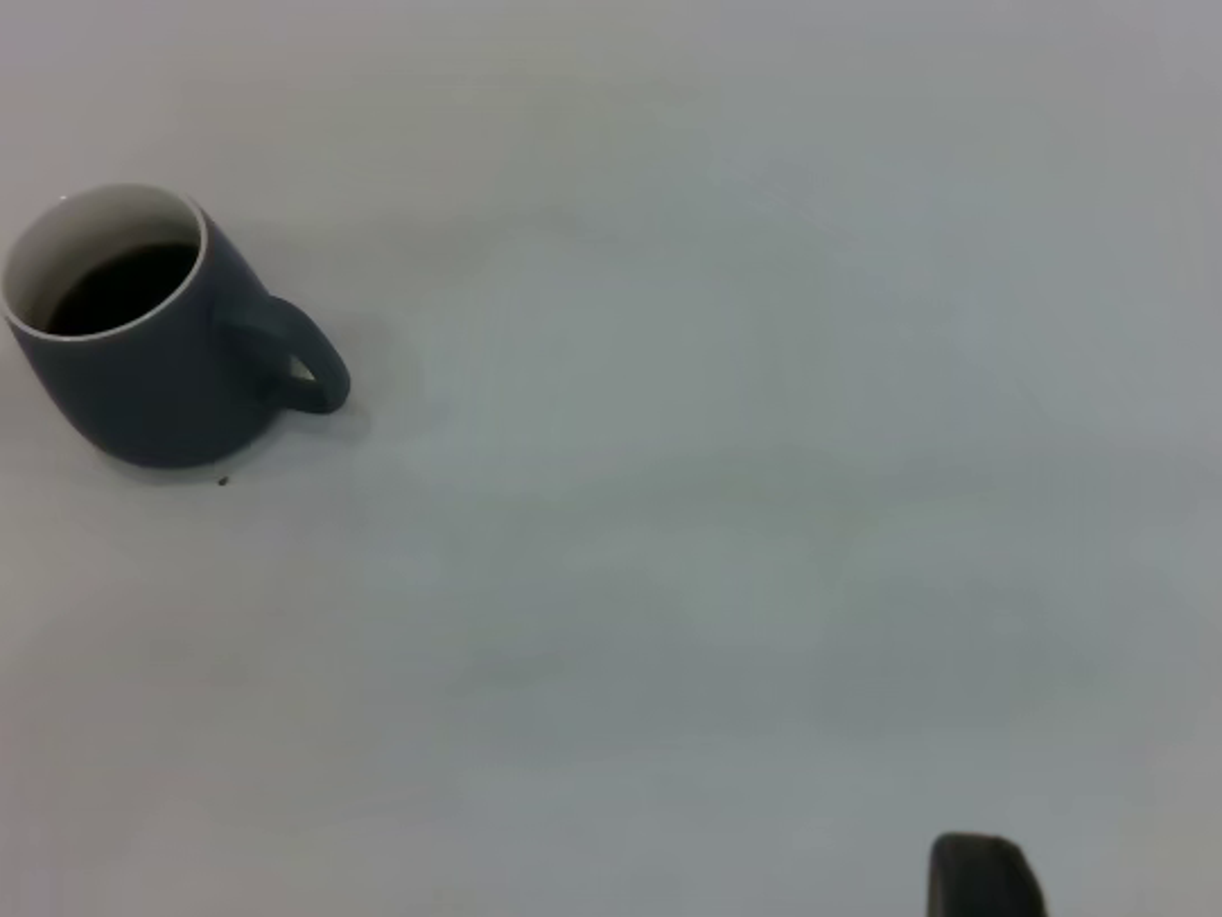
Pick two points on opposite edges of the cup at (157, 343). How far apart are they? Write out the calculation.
Real span ≈ 9.1 cm
Edges: (73, 426), (243, 260)
Apparent span = sqrt((243 - 73)^2 + (426 - 260)^2) = 238 px
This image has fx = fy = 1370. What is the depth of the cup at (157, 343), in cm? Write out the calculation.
Depth = focal length * real span / apparent span = 1370 * 9.1 / 238 = 52.4 cm
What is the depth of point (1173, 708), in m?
0.494
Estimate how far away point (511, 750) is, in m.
0.497
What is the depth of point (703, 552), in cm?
53.3
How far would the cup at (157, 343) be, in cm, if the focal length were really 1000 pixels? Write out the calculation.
Depth = focal length * real span / apparent span = 1000 * 9.1 / 238 = 38.2 cm
